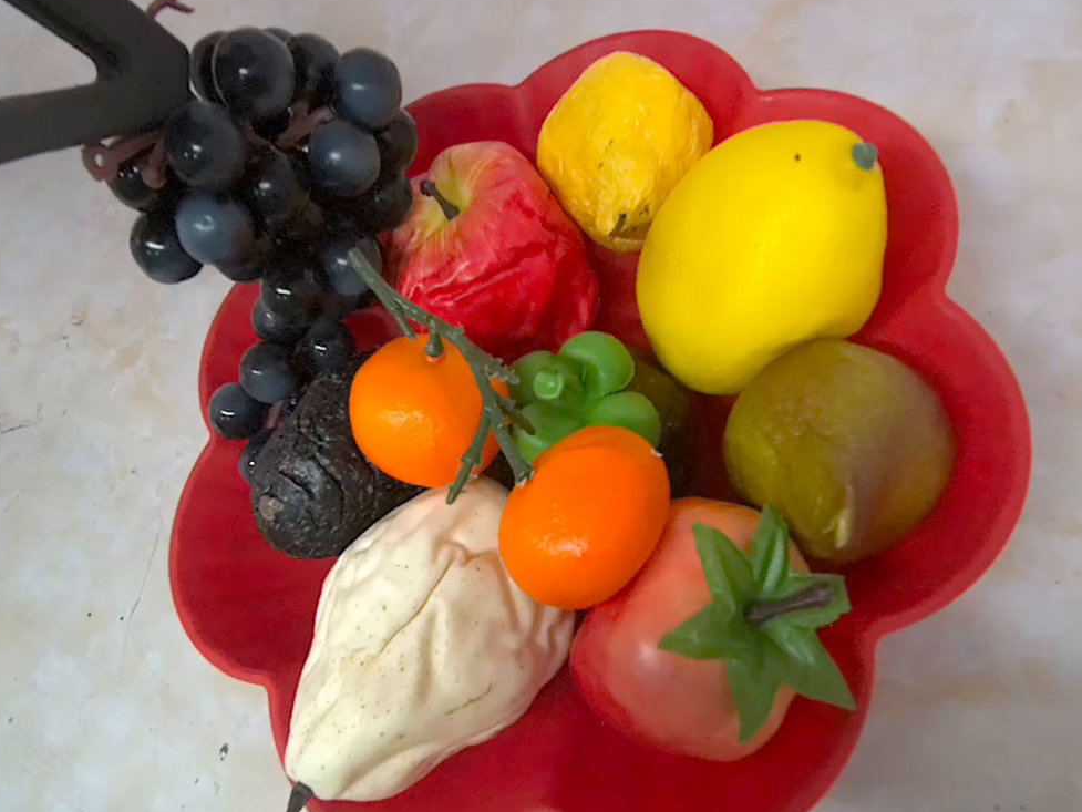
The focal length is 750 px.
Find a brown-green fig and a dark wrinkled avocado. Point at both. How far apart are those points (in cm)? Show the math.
Brown-green fig: pixel (838, 448), depth ≈ 16.9 cm
Dark wrinkled avocado: pixel (317, 499), depth ≈ 21.6 cm
Gap in the image plane ≈ 13.2 cm
Depth gap = 21.6 - 16.9 = 4.7 cm
Total distance = √(gap in the image plane² + depth gap²) = √(13.2² + 4.7²) = 14.0 cm
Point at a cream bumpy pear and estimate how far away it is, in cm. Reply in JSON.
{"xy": [420, 653], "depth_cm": 18.7}
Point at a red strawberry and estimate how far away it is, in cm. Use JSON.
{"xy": [648, 653], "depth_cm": 17.0}
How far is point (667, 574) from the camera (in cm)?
17.4
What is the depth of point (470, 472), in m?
0.190
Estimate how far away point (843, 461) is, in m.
0.167
